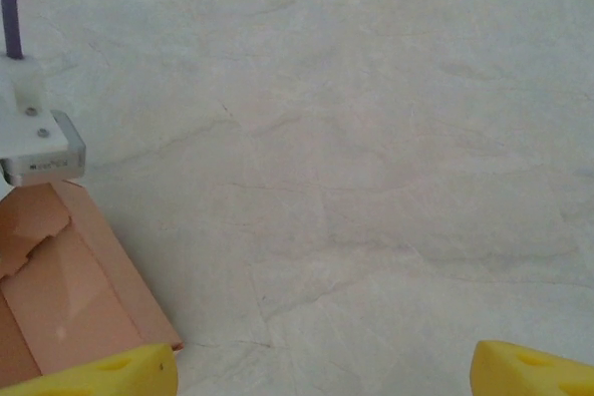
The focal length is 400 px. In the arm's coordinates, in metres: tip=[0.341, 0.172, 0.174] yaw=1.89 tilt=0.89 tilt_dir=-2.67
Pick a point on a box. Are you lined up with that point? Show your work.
Box: pixel (70, 294)
Spot straight below the gripper: (370, 378)
Error right in the picture: about -0.215 m
Error up in the picture: about 0.058 m
Picture right, in the arm's axes = (cos(yaw), sin(yaw)) = (cos(1.89), sin(1.89)) = (-0.314, 0.949)
Picture up, in the arm's axes = (-sin(yaw), cos(yaw)) = (-0.949, -0.314)
Move = error right * picture right + error up * picture up = -0.215 * (-0.314, 0.949) + 0.058 * (-0.949, -0.314) = (0.012, -0.222) m
New position = tip + move = (0.341, 0.172) + (0.012, -0.222) = (0.353, -0.050) m
Distance to move = sqrt(0.012^2 + (-0.222)^2) = 0.222 m
Lined up (within 0.02 m)? 0.222 >= 0.02, so no
